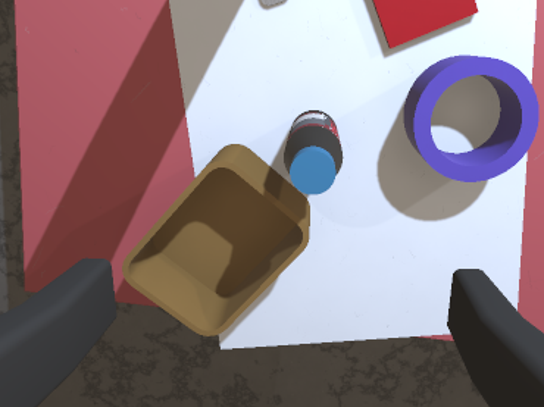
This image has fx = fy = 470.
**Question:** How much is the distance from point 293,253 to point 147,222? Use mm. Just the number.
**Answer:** 159

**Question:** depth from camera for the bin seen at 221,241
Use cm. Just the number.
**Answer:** 47.2

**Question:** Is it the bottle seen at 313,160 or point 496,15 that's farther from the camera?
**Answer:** point 496,15

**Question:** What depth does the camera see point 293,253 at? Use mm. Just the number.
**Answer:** 400

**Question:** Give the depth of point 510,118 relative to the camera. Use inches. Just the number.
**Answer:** 15.1

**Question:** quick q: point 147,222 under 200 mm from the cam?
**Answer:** no

